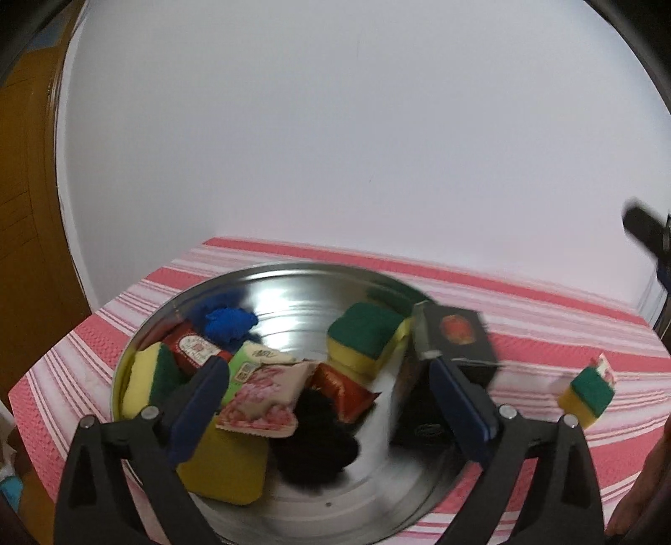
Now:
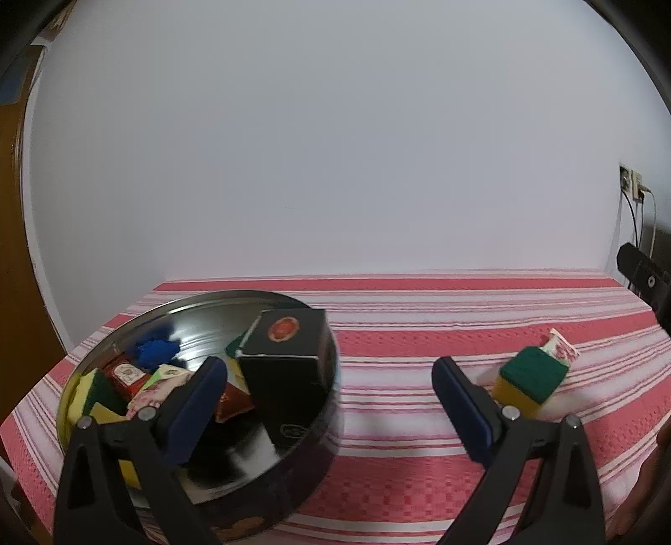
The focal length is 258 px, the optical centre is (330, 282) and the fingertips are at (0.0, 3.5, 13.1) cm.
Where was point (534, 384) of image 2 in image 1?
[594, 401]
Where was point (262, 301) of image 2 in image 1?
[363, 279]
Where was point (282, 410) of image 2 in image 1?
[433, 410]
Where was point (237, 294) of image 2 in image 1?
[334, 267]
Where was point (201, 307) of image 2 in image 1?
[287, 276]
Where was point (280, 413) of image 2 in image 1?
[430, 413]
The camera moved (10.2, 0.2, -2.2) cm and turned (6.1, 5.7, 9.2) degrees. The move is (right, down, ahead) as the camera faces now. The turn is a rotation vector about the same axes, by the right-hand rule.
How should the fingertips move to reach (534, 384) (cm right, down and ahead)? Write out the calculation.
Match in image 1: (594, 401)
Lens distortion: too large to triangulate
Depth ≈ 15.2 cm
Right of the camera ≈ 17.1 cm
Down from the camera ≈ 8.5 cm
Offset = (right, down, depth) - fingertips = (17.1, 8.5, 15.2) - (0.0, 3.5, 13.1) = (17.1, 5.0, 2.1) cm
Is that point where the fingertips would close? no
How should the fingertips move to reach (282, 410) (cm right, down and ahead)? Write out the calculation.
Match in image 1: (433, 410)
Lens distortion: too large to triangulate
Depth ≈ 15.4 cm
Right of the camera ≈ -3.2 cm
Down from the camera ≈ 8.5 cm
Offset = (right, down, depth) - fingertips = (-3.2, 8.5, 15.4) - (0.0, 3.5, 13.1) = (-3.2, 5.0, 2.3) cm
Is that point where the fingertips would close? no
